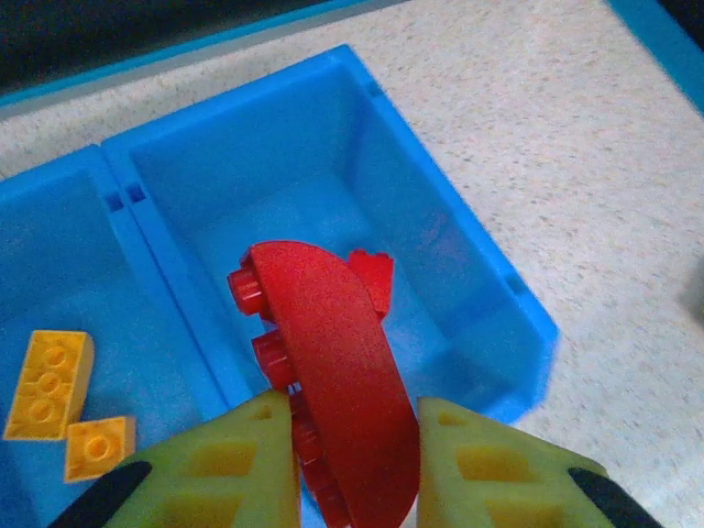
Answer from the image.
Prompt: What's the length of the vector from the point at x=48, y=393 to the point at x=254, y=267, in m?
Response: Just about 0.248 meters.

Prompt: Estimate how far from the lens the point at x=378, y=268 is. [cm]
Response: Roughly 29.2 centimeters from the viewpoint.

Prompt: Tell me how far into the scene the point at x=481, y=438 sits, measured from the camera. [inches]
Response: Somewhere near 2.8 inches.

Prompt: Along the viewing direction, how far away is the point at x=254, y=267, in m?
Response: That's 0.088 meters.

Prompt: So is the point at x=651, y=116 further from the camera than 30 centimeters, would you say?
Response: Yes.

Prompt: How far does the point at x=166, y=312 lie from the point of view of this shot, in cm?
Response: 19.5 centimeters from the camera.

